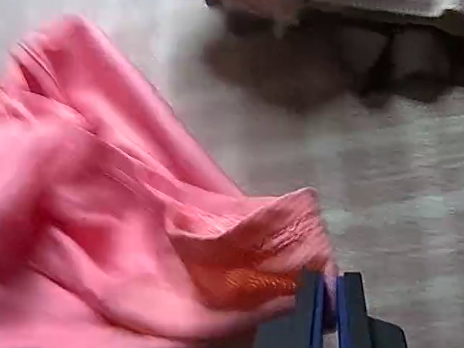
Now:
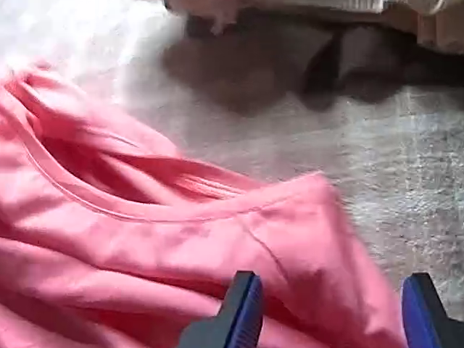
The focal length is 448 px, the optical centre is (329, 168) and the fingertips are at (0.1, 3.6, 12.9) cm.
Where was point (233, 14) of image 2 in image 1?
[295, 15]
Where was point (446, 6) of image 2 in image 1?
out of view
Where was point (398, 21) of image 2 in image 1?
[449, 25]
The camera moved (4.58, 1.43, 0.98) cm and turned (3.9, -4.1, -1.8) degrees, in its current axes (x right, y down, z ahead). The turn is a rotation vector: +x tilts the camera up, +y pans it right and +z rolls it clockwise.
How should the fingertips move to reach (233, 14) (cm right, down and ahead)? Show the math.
Same point in image 1: (295, 15)
Lens distortion: noticeable, but triangulation still works here
With the camera's turn undone = (295, 15) rotated by (-3.9, 4.1, 1.8) degrees = (332, 48)
Disparity in x = 332 − 233 = 99 px
Pixels from centre = 332 − 329 = 3 px
Depth = (focal length × move right − pixels from centre × move ahead) ÷ disparity = (448 × 4.58 − 3 × 0.98) ÷ 99 = (2051.84 − 2.94) ÷ 99 = 2048.9 ÷ 99 = 20.7 cm
Right of the camera ≈ -4.7 cm
Down from the camera ≈ -7.6 cm
Offset = (right, down, depth) − fingertips = (-4.7, -7.6, 20.7) − (0.1, 3.6, 12.9) = (-4.8, -11.2, 7.8) cm
Is that point where the fingertips would close? no
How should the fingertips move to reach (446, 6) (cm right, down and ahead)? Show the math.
Same point in image 1: out of view, so can't triangulate
Depth ≈ 17.6 cm
Right of the camera ≈ 5.0 cm
Down from the camera ≈ -6.9 cm
Offset = (right, down, depth) − fingertips = (5.0, -6.9, 17.6) − (0.1, 3.6, 12.9) = (4.9, -10.5, 4.7) cm
Is that point where the fingertips would close? no
